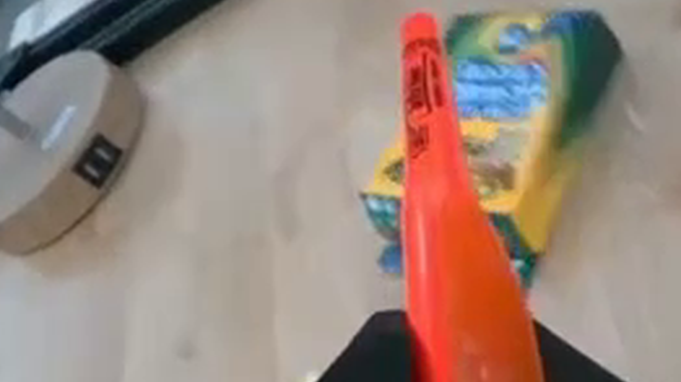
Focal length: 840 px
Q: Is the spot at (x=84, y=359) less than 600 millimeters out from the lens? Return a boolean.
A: True
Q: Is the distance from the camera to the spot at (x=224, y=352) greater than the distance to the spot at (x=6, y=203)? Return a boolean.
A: False
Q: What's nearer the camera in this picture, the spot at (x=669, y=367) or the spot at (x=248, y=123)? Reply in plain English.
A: I'd say the spot at (x=669, y=367).
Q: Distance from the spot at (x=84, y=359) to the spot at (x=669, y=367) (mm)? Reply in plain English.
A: Just about 298 millimeters.
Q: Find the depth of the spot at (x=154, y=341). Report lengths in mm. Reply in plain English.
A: Around 414 millimeters.
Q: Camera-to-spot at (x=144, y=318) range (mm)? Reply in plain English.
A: I'd estimate 430 millimeters.
